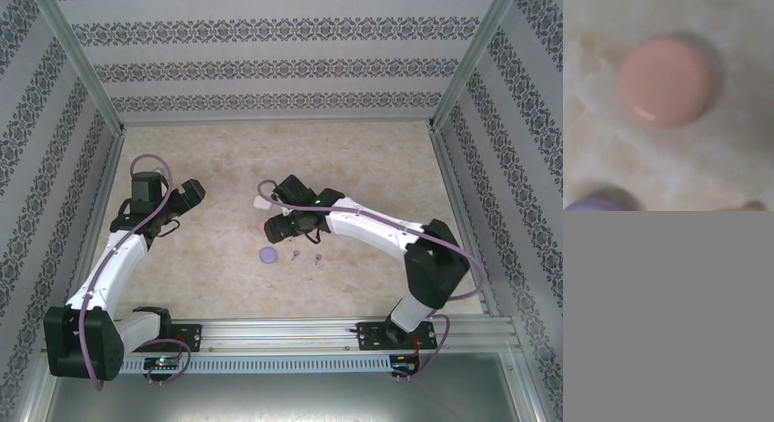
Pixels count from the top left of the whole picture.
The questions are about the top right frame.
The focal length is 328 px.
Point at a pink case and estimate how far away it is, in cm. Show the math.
Location: (663, 81)
Edges: (619, 90), (710, 75)
Span in pixels = √((710 − 619)² + (90 − 75)²) = 92 px
Physical span ≈ 4.8 cm
Distance = focal length × physical span / span in pixels = 328 × 4.8 / 92 = 17.1 cm
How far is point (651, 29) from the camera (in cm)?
18.8
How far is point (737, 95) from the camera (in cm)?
18.1
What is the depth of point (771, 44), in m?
0.177
